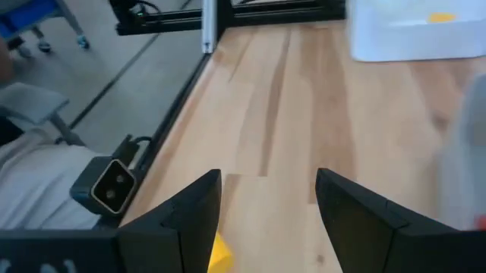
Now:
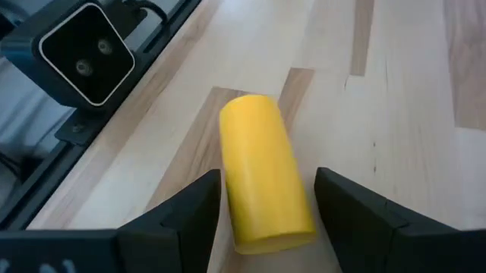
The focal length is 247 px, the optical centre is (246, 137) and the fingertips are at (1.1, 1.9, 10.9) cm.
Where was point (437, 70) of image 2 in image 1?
[302, 171]
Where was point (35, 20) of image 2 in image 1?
[85, 175]
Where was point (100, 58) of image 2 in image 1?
[118, 185]
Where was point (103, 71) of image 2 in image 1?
[119, 192]
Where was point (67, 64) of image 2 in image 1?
[103, 194]
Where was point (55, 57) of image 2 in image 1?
[98, 194]
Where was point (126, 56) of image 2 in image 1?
[130, 179]
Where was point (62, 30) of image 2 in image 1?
[101, 179]
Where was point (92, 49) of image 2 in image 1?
[114, 182]
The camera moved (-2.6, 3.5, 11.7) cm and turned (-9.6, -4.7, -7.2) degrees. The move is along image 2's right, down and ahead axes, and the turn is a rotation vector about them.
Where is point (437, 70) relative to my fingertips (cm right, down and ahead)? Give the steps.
Match in image 1: (302, 171)
Lens distortion: small
With the camera's turn undone = (302, 171) rotated by (9.6, 4.7, 7.2) degrees = (321, 138)
Shift in x = 321 - 437 = -116 px
Pixels from centre = 321 - 246 = 75 px
Depth = (focal length × move right - pixels from centre × move ahead) / shift = (247 × (-2.6) - 75 × 11.7) / (-116) = (-642.2 - 877.5) / (-116) = -1519.7 / (-116) = 13.1 cm
Right of the camera ≈ 10.3 cm
Down from the camera ≈ -3.6 cm
From the fingertips = (right, down, depth) - fingertips = (10.3, -3.6, 13.1) - (1.1, 1.9, 10.9) = (9.2, -5.5, 2.2) cm
Between the fingers? no
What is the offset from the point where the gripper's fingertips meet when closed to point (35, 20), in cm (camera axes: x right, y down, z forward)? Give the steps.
Match in image 1: (85, 175)
Lens distortion: small
With the camera's turn undone = (85, 175) rotated by (9.6, 4.7, 7.2) degrees = (112, 114)
Shift in y = 114 - 20 = 94 px
Pixels from centre = 114 - 137 = -23 px
Depth = (focal length × move down - pixels from centre × move ahead) / shift = (247 × 3.5 - (-23) × 11.7) / 94 = (864.5 - (-269.1)) / 94 = 1133.6 / 94 = 12.1 cm
Right of the camera ≈ -10.5 cm
Down from the camera ≈ -5.8 cm
From the fingertips = (right, down, depth) - fingertips = (-10.5, -5.8, 12.1) - (1.1, 1.9, 10.9) = (-11.6, -7.7, 1.2) cm
Between the fingers? no
